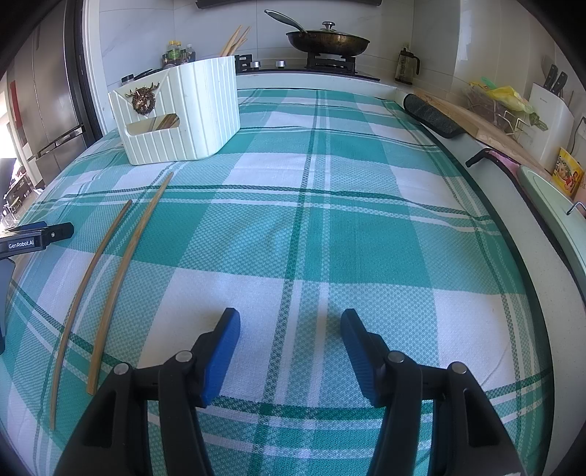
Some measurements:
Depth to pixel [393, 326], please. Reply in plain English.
About 11.8 cm from the camera.
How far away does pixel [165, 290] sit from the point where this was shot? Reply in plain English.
Around 13.4 cm.
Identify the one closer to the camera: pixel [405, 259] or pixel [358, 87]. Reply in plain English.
Pretty sure it's pixel [405, 259].
